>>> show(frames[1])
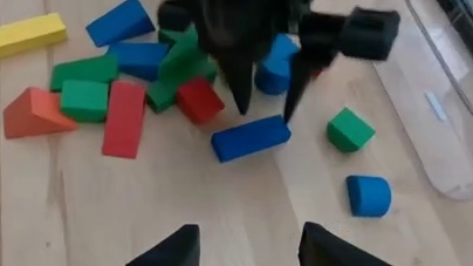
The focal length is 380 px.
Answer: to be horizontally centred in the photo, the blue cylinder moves left.
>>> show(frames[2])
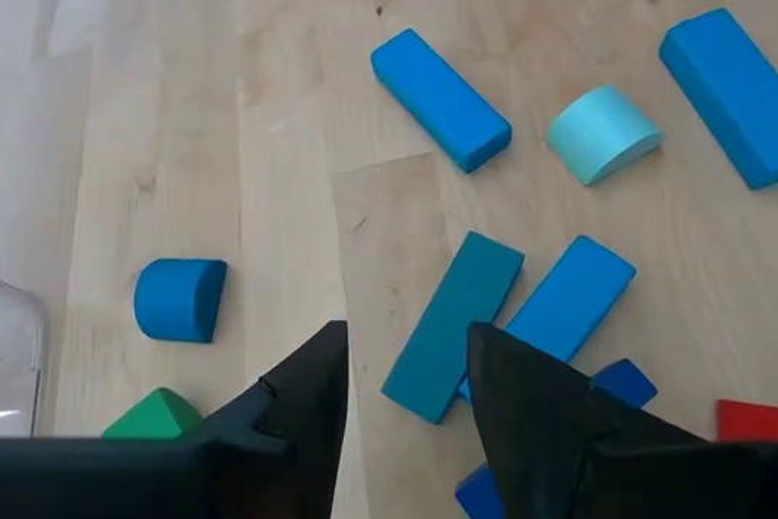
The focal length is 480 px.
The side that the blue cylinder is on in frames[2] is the left.
